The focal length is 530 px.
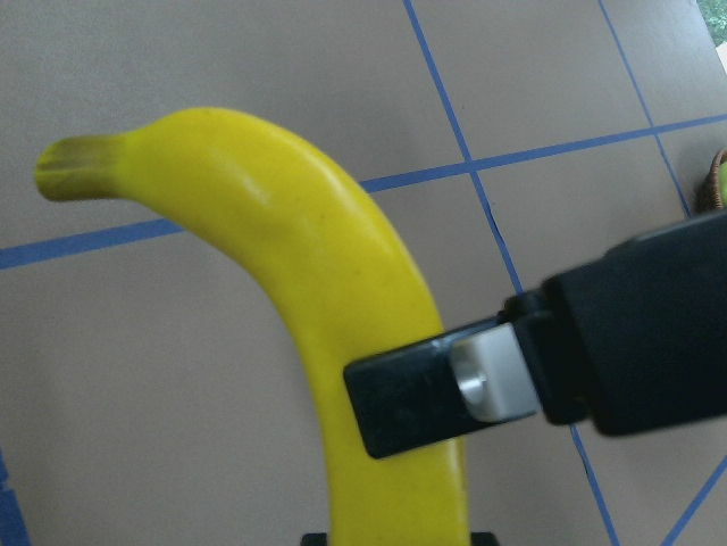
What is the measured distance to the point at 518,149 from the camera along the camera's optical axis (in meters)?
0.527

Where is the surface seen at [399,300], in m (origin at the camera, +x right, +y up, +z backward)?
(0.009, -0.006, -0.127)

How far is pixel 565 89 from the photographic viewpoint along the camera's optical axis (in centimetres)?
61.0

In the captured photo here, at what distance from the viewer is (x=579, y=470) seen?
458 mm

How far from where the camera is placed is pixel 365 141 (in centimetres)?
41.3

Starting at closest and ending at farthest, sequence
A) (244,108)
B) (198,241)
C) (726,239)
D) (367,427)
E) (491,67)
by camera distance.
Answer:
(726,239)
(367,427)
(198,241)
(244,108)
(491,67)

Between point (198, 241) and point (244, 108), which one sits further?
point (244, 108)

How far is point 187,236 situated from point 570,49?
54.6cm

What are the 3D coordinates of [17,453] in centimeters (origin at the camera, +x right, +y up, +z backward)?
(-16.0, -8.2, -24.2)

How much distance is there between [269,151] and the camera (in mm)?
132

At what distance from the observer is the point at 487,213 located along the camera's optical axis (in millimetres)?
476

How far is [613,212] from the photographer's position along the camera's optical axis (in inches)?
23.64

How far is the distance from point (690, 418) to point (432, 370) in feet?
0.156

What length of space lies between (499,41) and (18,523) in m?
0.566

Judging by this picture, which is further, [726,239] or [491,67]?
[491,67]

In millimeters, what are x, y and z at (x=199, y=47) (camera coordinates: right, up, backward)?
(-109, 152, -350)

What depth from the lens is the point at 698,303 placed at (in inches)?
3.38

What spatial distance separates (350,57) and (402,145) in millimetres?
81

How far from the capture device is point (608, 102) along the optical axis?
2.169 ft

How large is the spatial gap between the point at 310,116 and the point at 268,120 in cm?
3.5

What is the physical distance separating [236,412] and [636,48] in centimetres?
76.5

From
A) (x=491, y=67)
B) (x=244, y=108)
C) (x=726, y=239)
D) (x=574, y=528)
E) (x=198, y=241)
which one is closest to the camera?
(x=726, y=239)

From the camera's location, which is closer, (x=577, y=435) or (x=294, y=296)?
(x=294, y=296)
